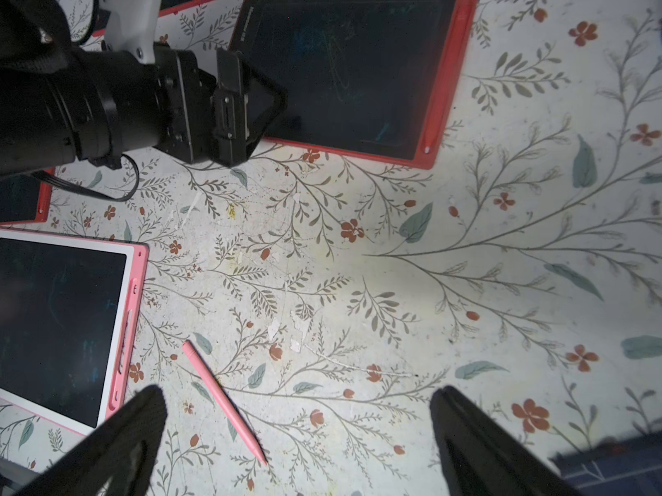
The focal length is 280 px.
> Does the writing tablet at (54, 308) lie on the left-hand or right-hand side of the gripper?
Left, judging by the image.
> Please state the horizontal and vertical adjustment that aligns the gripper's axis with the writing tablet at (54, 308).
Shift 28.8 cm to the left and 11.9 cm down.
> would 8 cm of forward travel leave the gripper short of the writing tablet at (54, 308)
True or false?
True
